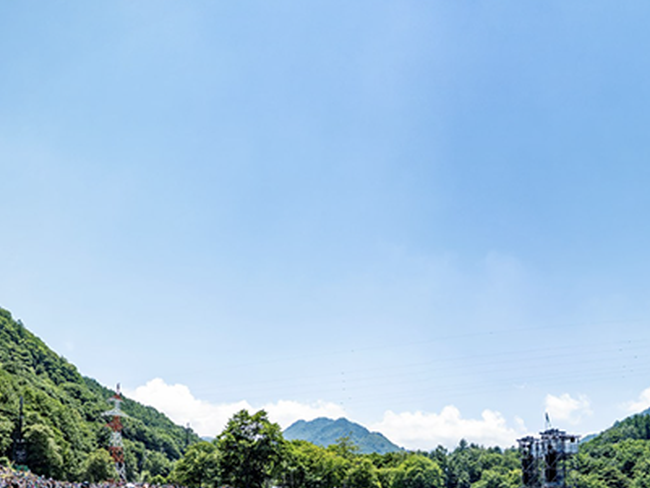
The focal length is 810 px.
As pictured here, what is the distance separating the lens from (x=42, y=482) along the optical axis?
2110 inches

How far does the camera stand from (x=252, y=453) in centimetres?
7338

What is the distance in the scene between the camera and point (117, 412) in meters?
79.8

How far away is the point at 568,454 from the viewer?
59.0 meters

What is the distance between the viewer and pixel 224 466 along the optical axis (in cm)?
7385
